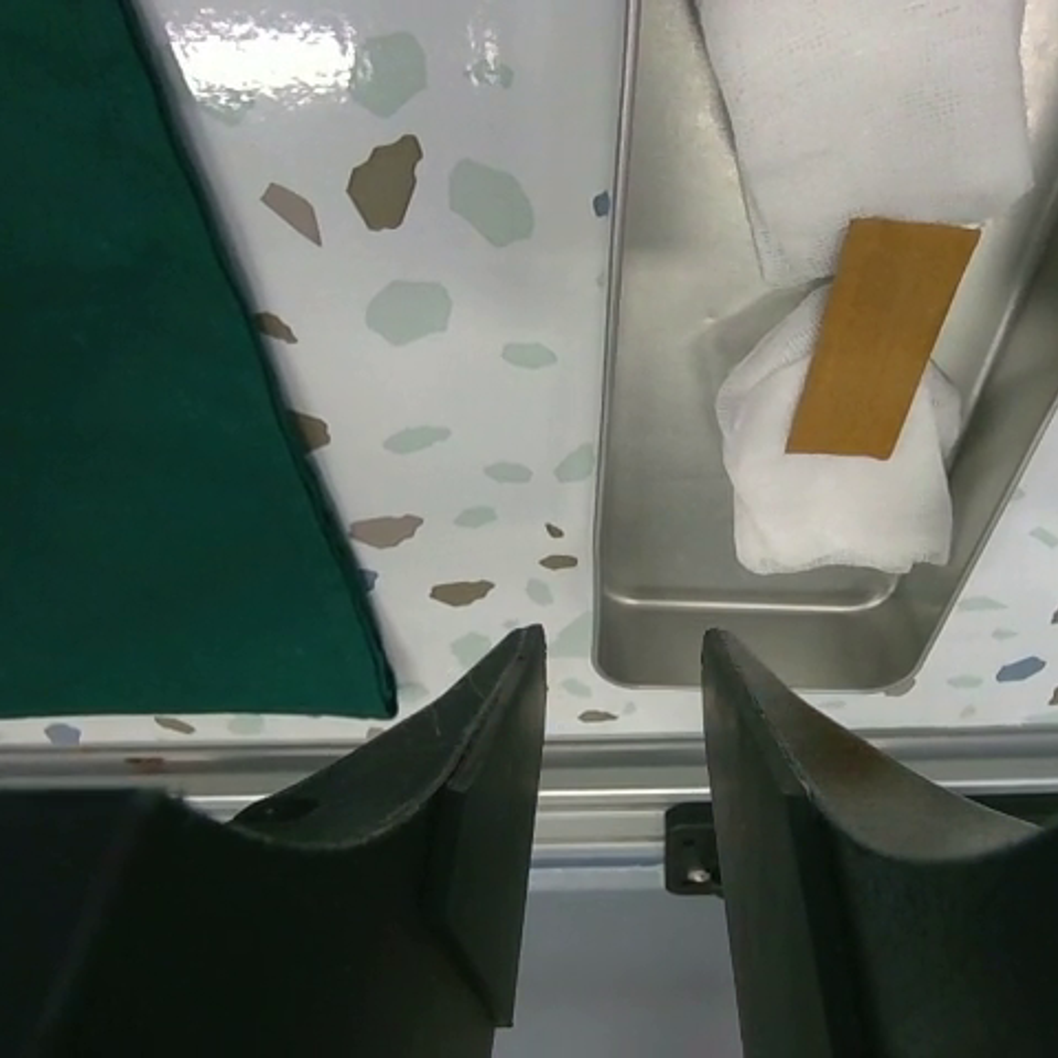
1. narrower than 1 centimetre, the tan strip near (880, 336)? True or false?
False.
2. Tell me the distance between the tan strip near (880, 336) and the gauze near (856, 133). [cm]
It comes to 4.3 centimetres.
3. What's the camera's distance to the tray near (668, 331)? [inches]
The camera is 7.4 inches from the tray near (668, 331).
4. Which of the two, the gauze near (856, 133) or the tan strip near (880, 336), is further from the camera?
the tan strip
